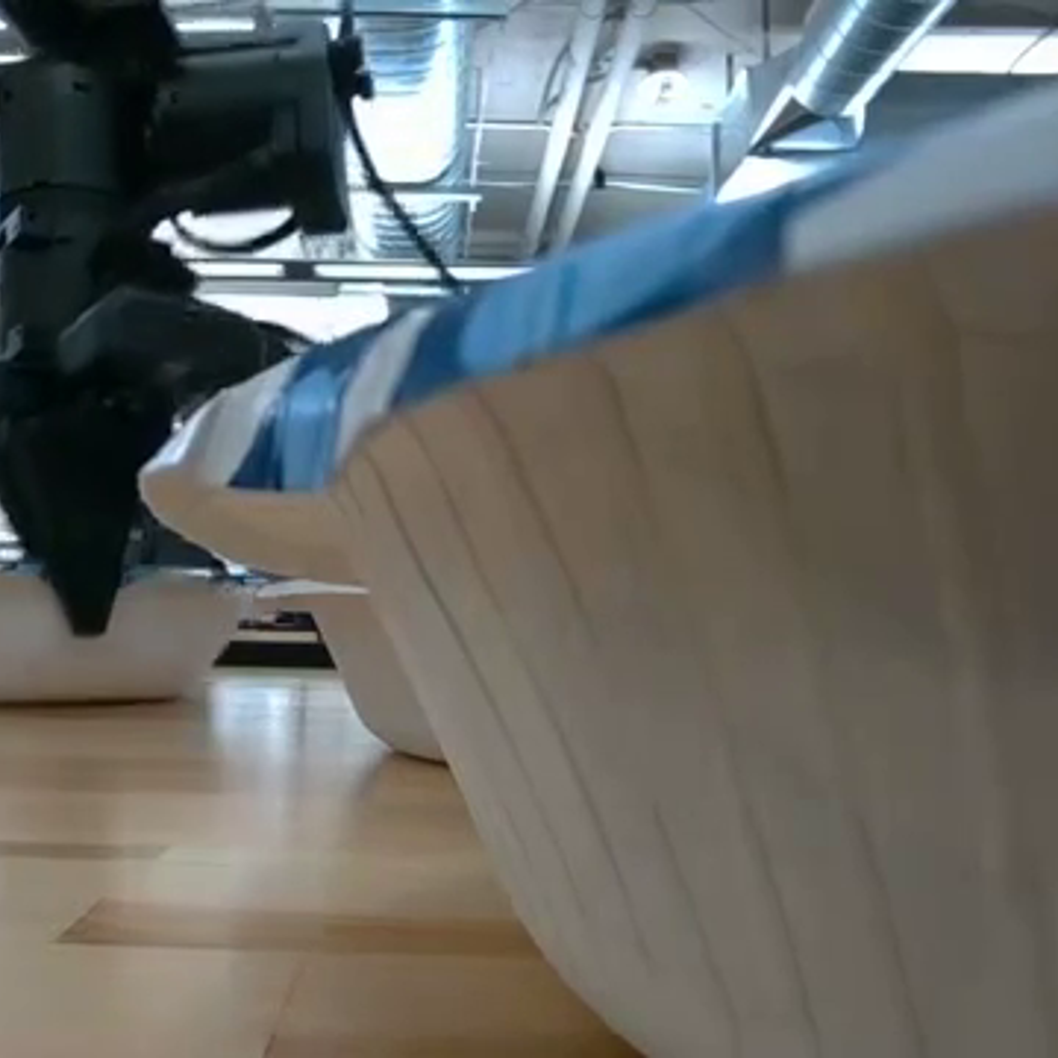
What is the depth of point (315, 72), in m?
0.337
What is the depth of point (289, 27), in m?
0.358
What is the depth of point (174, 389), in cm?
34.1
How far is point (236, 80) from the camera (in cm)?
33.8
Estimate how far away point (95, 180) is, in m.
0.341
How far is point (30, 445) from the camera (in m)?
0.315
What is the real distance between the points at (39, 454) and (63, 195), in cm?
9.3
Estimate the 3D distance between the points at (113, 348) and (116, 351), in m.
0.001
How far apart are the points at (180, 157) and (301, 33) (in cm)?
6.8
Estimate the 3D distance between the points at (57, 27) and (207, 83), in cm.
6.8
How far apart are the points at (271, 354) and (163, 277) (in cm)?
8.5
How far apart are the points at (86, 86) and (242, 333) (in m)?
0.128
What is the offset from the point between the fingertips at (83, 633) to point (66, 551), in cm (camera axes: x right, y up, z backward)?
-0.1, 3.0, 1.4
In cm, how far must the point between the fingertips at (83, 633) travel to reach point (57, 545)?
3.6
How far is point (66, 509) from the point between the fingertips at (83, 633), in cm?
4.7
